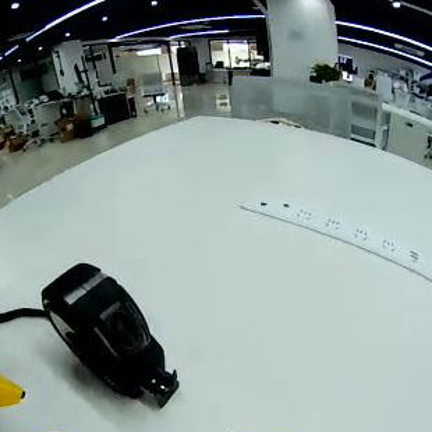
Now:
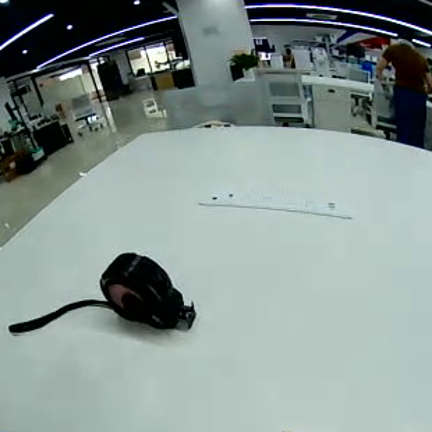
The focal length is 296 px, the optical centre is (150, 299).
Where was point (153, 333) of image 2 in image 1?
[105, 395]
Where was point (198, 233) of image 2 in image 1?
[226, 249]
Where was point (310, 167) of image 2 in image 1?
[388, 198]
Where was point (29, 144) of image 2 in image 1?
[92, 110]
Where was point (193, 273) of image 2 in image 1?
[197, 311]
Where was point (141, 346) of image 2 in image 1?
[81, 408]
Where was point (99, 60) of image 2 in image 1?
[180, 44]
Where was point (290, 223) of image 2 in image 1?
[357, 268]
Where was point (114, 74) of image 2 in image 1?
[192, 59]
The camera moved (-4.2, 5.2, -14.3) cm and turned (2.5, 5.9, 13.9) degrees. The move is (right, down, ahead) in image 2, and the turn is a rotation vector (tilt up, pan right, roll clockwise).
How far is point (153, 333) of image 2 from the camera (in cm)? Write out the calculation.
In image 1: (105, 395)
Lens distortion: small
With the camera's turn undone = (105, 395) rotated by (-2.5, -5.9, -13.9) degrees = (100, 423)
Shift in y = 423 - 333 = 90 px
Pixels from centre = 423 - 299 = 124 px
Depth = (focal length * move down - pixels from centre * move ahead) / shift = (296 * 5.2 - 124 * (-14.3)) / 90 = (1539.2 - (-1773.2)) / 90 = 3312.4 / 90 = 36.8 cm
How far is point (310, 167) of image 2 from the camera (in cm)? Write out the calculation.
In image 1: (388, 198)
Lens distortion: too large to triangulate
Depth by eye ≈ 57.4 cm
